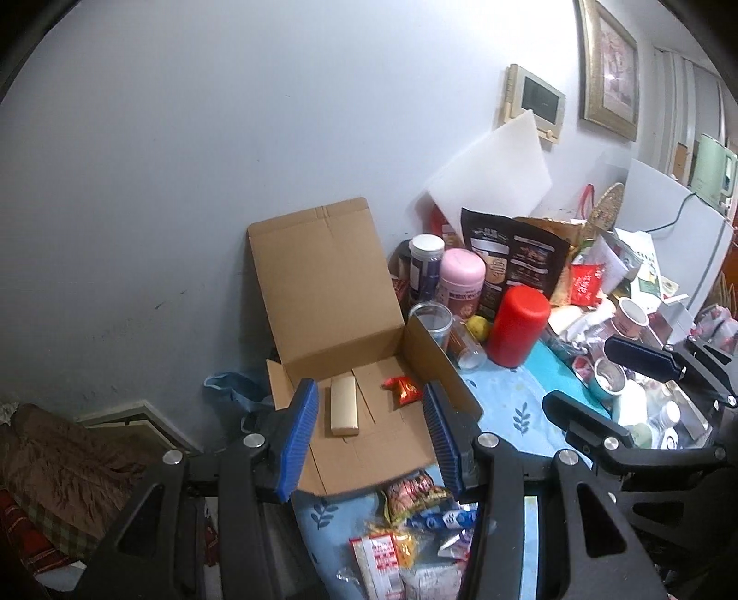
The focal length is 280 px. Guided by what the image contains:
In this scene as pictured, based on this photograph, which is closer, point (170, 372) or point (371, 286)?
point (371, 286)

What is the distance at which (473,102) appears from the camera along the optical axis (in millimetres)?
427

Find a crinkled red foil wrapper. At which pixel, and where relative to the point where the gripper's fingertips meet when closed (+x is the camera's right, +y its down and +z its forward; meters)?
(402, 390), offset (0.060, 0.100, 0.340)

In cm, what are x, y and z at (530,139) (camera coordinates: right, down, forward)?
(37.7, -40.0, 49.0)

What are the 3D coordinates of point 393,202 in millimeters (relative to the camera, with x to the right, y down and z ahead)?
(51, -214, 529)

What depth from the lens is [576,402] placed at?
10.3 cm

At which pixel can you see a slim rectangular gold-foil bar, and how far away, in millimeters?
[345, 411], 438 millimeters

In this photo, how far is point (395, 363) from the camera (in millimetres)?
549

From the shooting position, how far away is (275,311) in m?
0.455

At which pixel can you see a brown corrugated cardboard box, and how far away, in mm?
(323,277), 477 mm

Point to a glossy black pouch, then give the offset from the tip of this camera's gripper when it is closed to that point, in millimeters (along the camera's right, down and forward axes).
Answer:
[512,259], offset (295, -142, 389)

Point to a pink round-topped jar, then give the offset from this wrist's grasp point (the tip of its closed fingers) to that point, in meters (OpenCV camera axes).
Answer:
[461,282], offset (0.185, -0.092, 0.405)

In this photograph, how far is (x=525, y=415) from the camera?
1.457ft

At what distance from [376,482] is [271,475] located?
30.6cm

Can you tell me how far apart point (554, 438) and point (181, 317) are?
77.2 cm

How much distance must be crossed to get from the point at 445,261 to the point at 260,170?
38.5 cm

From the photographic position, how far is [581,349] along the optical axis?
0.463 metres

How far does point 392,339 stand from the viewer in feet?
1.725

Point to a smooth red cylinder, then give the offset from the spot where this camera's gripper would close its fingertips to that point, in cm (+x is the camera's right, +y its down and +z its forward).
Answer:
(519,326), offset (27.4, -0.9, 33.0)

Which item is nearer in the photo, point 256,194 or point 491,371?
point 256,194

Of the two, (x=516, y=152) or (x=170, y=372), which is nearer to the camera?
(x=516, y=152)

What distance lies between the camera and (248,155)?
37.8cm

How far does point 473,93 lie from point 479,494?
62.6 cm
